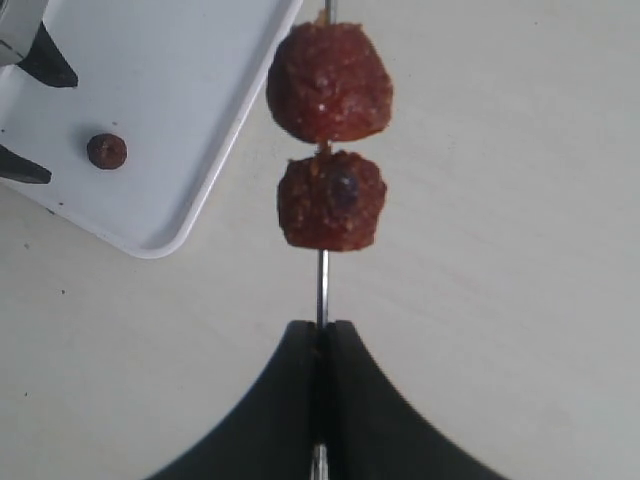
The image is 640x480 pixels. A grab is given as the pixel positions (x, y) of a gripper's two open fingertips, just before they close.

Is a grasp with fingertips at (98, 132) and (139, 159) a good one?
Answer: No

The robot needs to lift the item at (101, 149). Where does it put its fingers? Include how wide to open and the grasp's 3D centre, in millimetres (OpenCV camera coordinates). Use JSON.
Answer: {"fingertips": [[85, 154], [140, 153]], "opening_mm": 44, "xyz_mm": [-147, -48, 355]}

